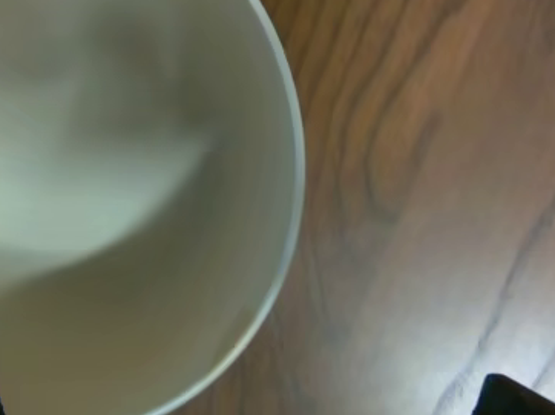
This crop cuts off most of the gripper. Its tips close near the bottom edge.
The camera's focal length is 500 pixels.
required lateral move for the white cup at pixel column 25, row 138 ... left
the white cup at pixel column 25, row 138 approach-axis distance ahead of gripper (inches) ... 5
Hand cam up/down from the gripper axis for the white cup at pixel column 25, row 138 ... up
